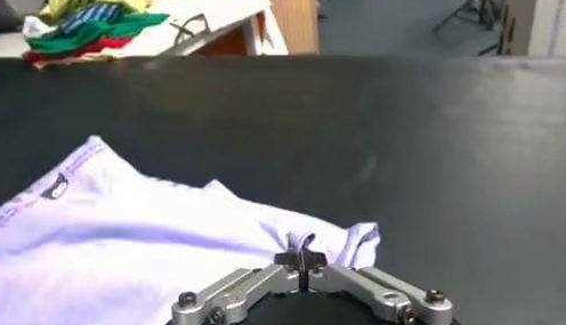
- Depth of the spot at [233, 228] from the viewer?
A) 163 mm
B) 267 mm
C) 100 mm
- B) 267 mm
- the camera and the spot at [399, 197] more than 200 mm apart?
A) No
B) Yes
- B) Yes
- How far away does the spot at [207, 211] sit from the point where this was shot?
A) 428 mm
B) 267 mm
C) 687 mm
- B) 267 mm
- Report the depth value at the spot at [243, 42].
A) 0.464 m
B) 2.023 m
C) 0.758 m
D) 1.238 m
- D) 1.238 m
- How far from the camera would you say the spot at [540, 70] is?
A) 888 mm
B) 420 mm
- B) 420 mm
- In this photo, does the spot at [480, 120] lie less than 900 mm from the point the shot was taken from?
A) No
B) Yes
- B) Yes
